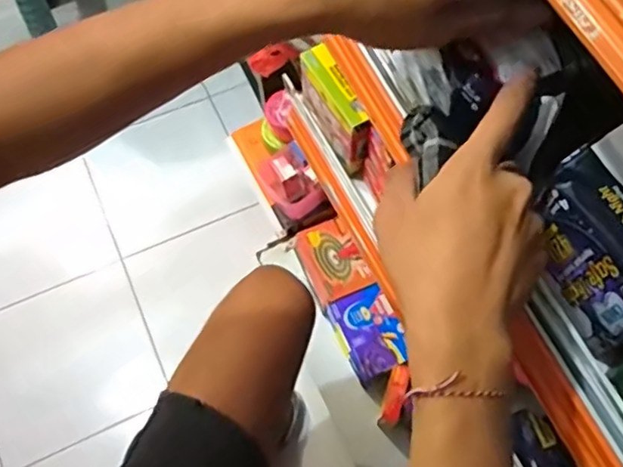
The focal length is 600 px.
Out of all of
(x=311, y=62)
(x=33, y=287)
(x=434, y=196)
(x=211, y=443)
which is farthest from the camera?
(x=33, y=287)

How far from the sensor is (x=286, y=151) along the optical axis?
1.124 m

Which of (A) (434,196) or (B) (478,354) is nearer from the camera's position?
(B) (478,354)

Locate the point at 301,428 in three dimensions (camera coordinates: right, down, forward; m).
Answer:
(-0.017, 0.344, 1.069)

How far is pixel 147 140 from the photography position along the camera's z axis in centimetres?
140.6

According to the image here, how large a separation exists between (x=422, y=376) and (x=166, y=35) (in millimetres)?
226

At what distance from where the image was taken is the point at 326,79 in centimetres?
63.2

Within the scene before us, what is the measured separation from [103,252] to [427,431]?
41.17 inches

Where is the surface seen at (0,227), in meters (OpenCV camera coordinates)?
(-0.589, -0.012, 1.189)

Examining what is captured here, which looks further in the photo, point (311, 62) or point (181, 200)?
point (181, 200)

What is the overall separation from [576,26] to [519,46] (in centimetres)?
12.3

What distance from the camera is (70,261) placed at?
121.2 cm

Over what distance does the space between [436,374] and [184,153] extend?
123.2 centimetres

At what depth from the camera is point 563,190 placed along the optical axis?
12.69 inches

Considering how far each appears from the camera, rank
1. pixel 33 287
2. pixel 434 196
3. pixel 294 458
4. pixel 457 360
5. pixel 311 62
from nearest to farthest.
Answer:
1. pixel 457 360
2. pixel 434 196
3. pixel 311 62
4. pixel 294 458
5. pixel 33 287

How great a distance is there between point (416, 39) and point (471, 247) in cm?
12.9

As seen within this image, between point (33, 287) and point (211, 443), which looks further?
point (33, 287)

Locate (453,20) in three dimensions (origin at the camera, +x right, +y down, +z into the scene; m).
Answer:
(0.082, -0.123, 0.343)

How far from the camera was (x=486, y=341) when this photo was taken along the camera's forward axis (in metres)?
0.290

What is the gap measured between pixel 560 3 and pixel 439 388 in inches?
7.16

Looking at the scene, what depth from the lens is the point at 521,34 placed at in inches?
13.95

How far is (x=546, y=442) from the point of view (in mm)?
547

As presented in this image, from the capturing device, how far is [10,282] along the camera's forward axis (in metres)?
1.187
